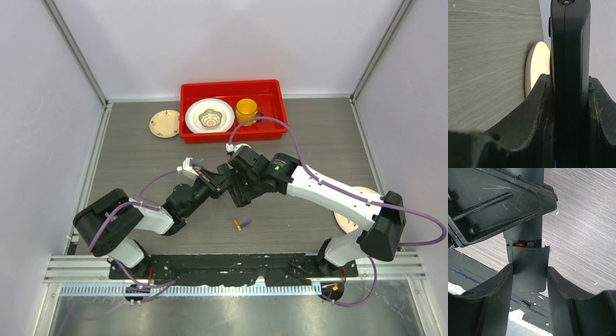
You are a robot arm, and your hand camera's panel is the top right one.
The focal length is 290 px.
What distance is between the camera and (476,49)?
382mm

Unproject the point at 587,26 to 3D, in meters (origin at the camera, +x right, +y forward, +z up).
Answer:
(0.017, 0.085, 0.017)

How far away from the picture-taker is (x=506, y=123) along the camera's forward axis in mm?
90

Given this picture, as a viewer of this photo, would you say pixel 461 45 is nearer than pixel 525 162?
No

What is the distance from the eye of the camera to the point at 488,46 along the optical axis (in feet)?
1.361

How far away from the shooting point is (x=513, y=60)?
0.502 m

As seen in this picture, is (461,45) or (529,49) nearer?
(461,45)

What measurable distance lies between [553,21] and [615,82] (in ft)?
2.169

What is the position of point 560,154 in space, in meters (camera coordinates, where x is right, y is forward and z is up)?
(0.011, 0.109, -0.026)

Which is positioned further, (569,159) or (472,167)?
(569,159)

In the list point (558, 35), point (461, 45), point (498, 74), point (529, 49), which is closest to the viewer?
point (558, 35)

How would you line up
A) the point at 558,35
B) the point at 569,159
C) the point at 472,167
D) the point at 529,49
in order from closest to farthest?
1. the point at 472,167
2. the point at 558,35
3. the point at 569,159
4. the point at 529,49

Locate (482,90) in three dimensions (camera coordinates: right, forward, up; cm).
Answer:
(-6.2, 39.0, -0.7)

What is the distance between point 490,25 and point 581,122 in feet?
1.147

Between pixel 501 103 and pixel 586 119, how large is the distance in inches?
13.70

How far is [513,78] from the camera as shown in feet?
1.626

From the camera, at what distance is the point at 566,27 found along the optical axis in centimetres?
8.3

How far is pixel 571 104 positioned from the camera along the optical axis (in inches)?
3.82

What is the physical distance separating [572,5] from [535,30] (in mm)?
558

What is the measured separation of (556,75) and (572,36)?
0.57 inches

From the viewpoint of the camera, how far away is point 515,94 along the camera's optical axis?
0.497m

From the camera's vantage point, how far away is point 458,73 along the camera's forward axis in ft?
1.119
